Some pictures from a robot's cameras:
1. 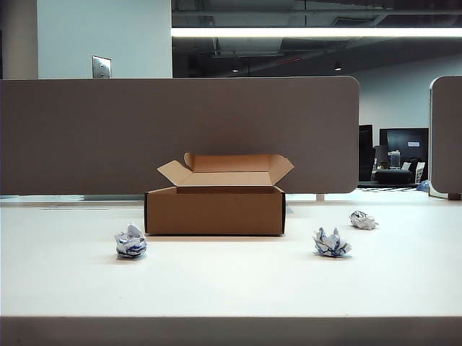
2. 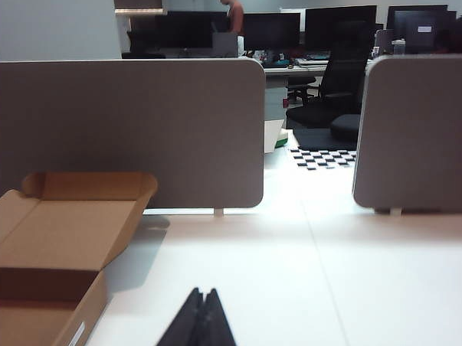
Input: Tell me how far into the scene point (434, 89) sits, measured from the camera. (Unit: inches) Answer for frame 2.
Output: 26.0
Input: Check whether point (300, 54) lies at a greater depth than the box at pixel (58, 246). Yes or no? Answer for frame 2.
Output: Yes
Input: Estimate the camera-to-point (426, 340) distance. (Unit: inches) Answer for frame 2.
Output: 18.9
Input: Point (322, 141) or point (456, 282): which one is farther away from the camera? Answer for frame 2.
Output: point (322, 141)
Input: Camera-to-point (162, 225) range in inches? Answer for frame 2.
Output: 30.5
